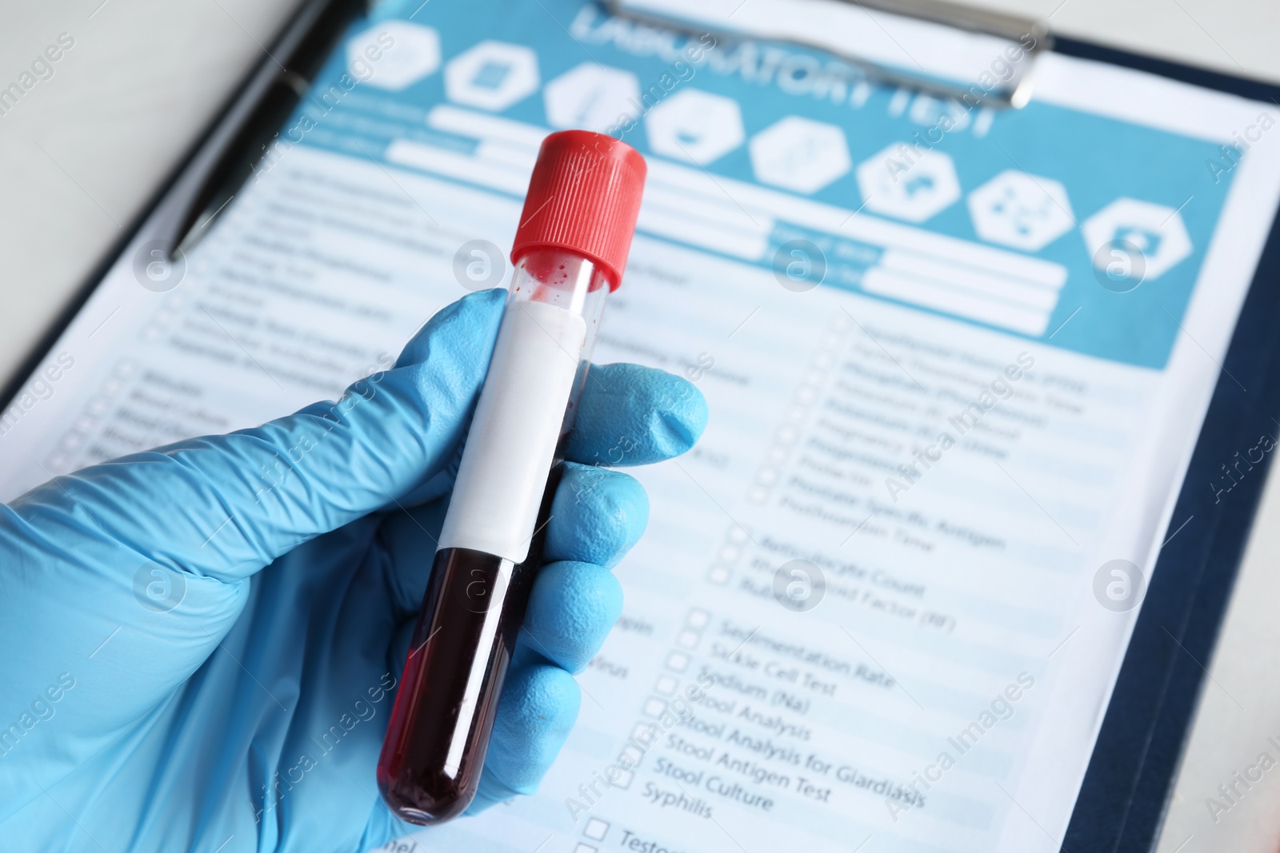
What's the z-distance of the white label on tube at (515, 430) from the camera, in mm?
154 mm, roughly.
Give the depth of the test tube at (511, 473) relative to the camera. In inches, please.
6.0 in from the camera.
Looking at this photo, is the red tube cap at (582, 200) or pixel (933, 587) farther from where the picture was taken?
Pixel (933, 587), by depth.
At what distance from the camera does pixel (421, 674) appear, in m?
0.153 m.
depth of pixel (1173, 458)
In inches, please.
Roughly 7.4 in.
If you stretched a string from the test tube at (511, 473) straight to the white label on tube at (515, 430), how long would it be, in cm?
About 0.6 cm, straight-line.
